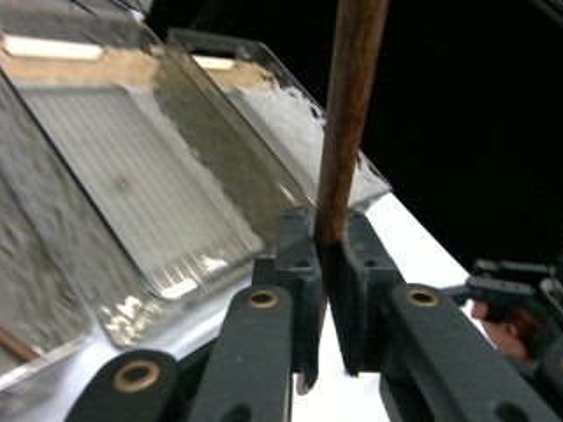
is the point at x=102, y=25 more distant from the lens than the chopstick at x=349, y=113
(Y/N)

Y

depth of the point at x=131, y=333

0.23m

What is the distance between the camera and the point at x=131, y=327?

0.23m

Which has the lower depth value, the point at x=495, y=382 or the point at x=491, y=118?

the point at x=495, y=382

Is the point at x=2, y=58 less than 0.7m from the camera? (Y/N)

Y

